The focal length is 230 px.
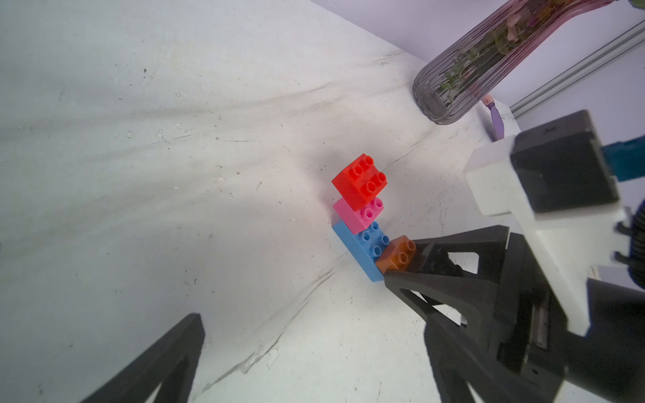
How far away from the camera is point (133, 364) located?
67mm

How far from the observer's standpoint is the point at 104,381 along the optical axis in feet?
0.39

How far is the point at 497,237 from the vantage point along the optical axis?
0.525 ft

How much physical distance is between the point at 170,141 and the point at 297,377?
7.56 inches

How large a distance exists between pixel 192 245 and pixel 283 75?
20.3 cm

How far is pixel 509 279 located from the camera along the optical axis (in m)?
0.13

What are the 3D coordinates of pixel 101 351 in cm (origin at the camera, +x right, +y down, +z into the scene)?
(-11.7, 7.8, 12.3)

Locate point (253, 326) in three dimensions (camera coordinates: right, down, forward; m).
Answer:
(-0.045, 0.084, 0.159)

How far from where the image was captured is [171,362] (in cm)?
7.5

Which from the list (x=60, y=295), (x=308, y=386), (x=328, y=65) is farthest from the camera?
(x=328, y=65)

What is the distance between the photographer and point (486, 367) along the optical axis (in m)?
0.07

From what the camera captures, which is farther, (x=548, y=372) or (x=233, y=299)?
(x=233, y=299)

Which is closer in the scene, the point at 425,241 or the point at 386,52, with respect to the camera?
the point at 425,241

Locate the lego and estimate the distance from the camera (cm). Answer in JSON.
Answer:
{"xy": [363, 224], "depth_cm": 18.8}

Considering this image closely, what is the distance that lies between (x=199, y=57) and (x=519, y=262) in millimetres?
303

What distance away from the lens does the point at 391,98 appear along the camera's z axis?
0.36 m

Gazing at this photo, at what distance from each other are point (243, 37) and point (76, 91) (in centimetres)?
16.5

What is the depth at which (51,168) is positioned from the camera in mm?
141
